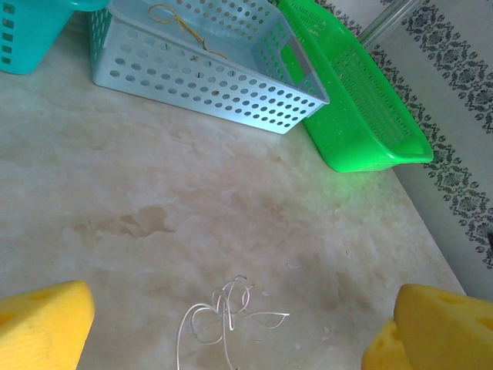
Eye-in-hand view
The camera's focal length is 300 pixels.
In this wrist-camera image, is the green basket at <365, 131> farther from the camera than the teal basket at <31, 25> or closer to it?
Farther

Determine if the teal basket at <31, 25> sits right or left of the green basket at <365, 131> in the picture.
Left

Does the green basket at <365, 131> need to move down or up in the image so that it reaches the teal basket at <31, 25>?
Up

